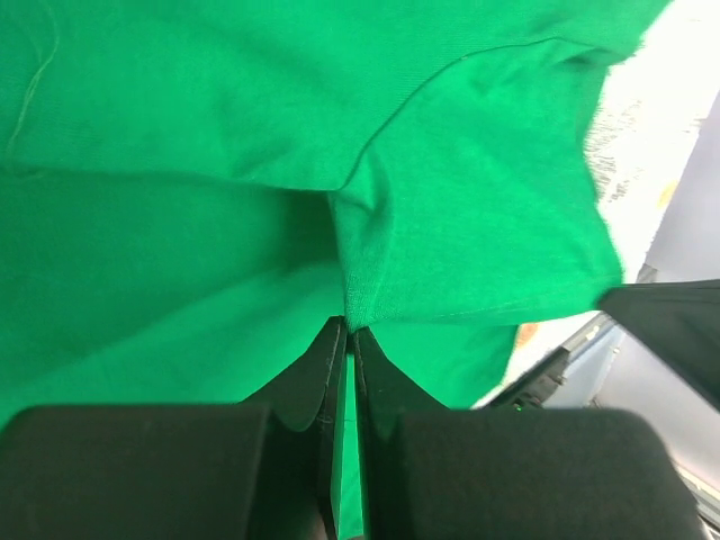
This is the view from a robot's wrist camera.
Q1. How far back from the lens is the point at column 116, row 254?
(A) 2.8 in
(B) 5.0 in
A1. (B)

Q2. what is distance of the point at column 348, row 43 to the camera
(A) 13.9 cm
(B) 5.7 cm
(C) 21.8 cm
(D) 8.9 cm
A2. (A)

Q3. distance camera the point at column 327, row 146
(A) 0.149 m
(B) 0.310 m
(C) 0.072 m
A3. (A)

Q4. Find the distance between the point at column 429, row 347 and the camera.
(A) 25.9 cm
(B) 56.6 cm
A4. (A)

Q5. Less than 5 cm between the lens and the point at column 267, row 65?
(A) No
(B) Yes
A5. (A)

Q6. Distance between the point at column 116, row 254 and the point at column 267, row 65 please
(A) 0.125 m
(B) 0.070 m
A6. (B)

